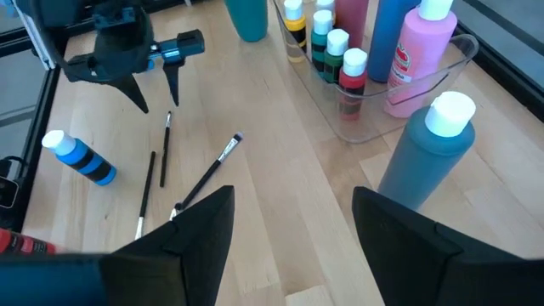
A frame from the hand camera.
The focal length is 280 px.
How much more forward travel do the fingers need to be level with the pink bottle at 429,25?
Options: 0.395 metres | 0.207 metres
0.207 metres
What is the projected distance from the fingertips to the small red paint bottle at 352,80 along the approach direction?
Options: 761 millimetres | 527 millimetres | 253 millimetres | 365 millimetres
253 millimetres
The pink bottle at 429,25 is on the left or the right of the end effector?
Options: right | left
right
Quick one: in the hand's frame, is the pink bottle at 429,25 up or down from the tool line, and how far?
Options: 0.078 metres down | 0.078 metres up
0.078 metres up
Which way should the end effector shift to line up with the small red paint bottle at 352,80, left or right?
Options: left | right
right
